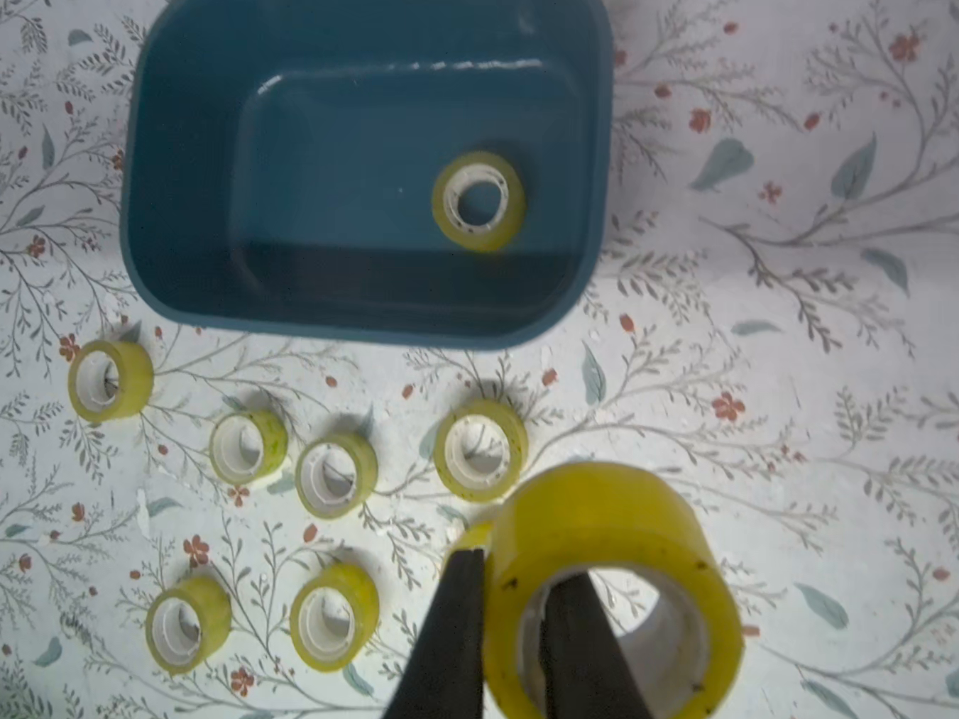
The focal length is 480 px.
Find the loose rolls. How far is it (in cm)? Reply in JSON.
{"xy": [116, 394], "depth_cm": 30.3}
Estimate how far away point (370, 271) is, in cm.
28.5
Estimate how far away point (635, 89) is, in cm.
25.8
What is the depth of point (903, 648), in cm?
21.9
